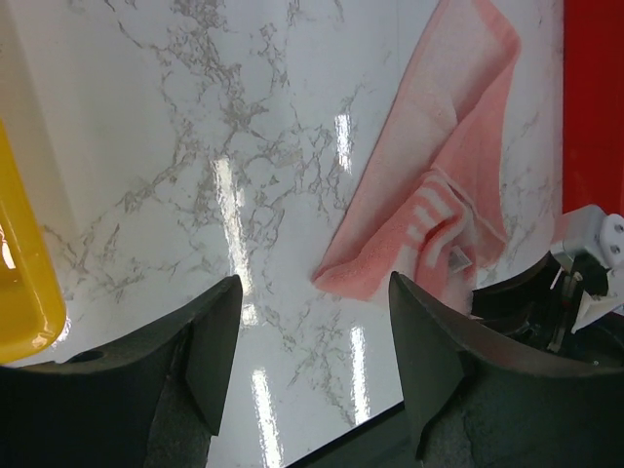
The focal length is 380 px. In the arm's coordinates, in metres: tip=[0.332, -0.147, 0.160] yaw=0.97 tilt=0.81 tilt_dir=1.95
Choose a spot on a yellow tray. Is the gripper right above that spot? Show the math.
Yellow tray: pixel (31, 299)
Where the gripper would land: (209, 220)
Offset right in the image ~ -0.102 m
Offset up in the image ~ -0.019 m
Image right, in the arm's axes = (cos(yaw), sin(yaw)) = (cos(0.97), sin(0.97)) = (0.565, 0.825)
Image up, in the arm's axes = (-sin(yaw), cos(yaw)) = (-0.825, 0.565)
Move = offset right * image right + offset up * image up = -0.102 * (0.565, 0.825) + (-0.019) * (-0.825, 0.565) = (-0.042, -0.095) m
Target = tip + move = (0.332, -0.147) + (-0.042, -0.095) = (0.290, -0.242) m
Distance to move = sqrt((-0.042)**2 + (-0.095)**2) = 0.104 m
Lined up (within 0.02 m)? 0.104 >= 0.02, so no
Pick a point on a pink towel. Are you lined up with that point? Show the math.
Pink towel: pixel (423, 218)
Where the gripper would land: (209, 220)
Offset right in the image ~ 0.192 m
Offset up in the image ~ -0.014 m
Image right, in the arm's axes = (cos(yaw), sin(yaw)) = (cos(0.97), sin(0.97)) = (0.565, 0.825)
Image up, in the arm's axes = (-sin(yaw), cos(yaw)) = (-0.825, 0.565)
Move = offset right * image right + offset up * image up = 0.192 * (0.565, 0.825) + (-0.014) * (-0.825, 0.565) = (0.120, 0.150) m
Target = tip + move = (0.332, -0.147) + (0.120, 0.150) = (0.452, 0.003) m
Distance to move = sqrt(0.120**2 + 0.150**2) = 0.192 m
Lined up (within 0.02 m)? 0.192 >= 0.02, so no
